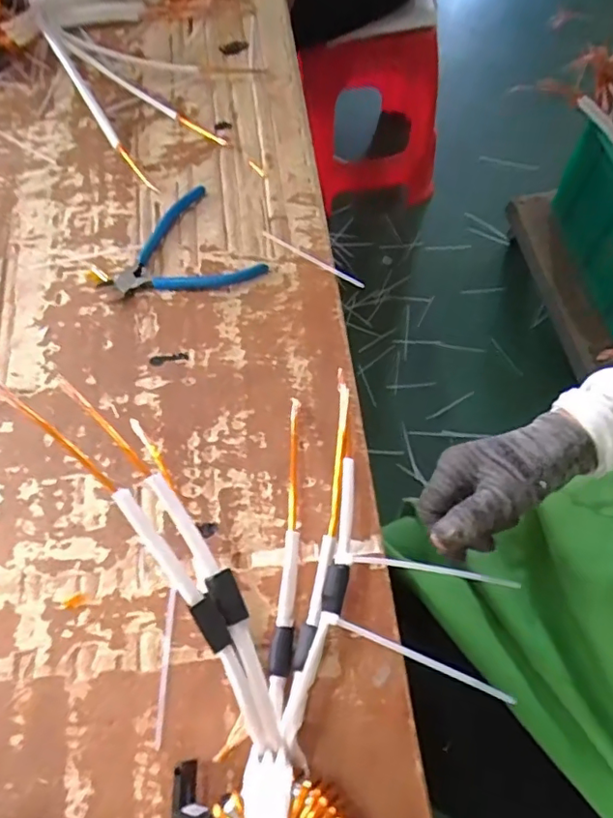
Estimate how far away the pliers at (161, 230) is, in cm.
52.2
